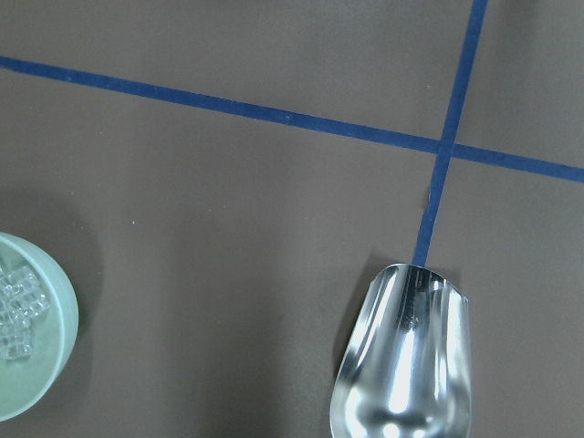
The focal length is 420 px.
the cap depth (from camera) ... not in view
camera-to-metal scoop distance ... 30.3 cm
